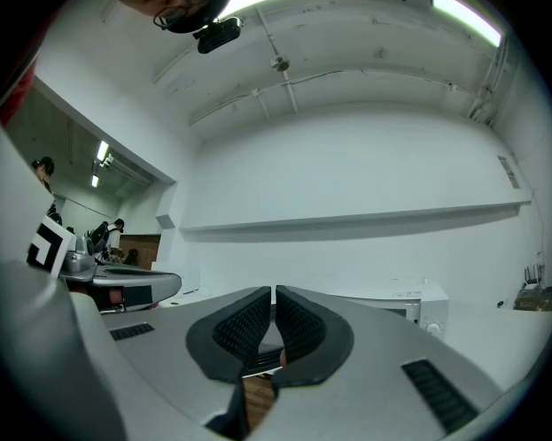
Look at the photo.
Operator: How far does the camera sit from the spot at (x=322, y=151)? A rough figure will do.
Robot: It's roughly 117 cm from the lens.
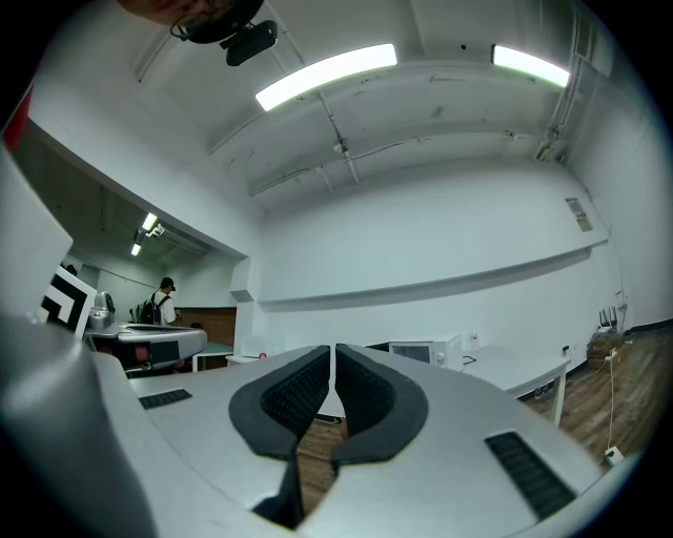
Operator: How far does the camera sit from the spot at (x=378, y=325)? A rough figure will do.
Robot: It's roughly 157 cm from the lens.
